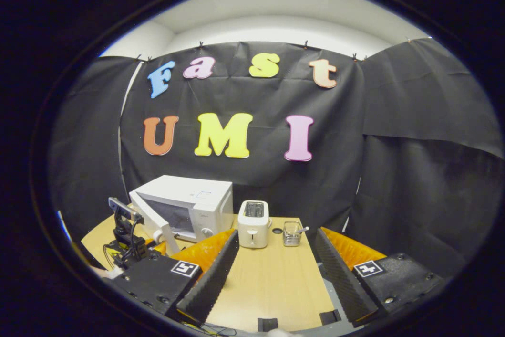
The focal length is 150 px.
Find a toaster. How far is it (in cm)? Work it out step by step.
Pixel: (253, 225)
Edges: (237, 224), (271, 224)
Size in the image = 271 - 237 = 34 px
Physical size ≈ 13.7 cm
Depth = focal length × physical size / size in the image = 150 × 13.7 / 34 = 60.4 cm
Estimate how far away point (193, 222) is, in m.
0.475
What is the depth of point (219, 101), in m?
0.843
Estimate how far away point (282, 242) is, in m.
0.664
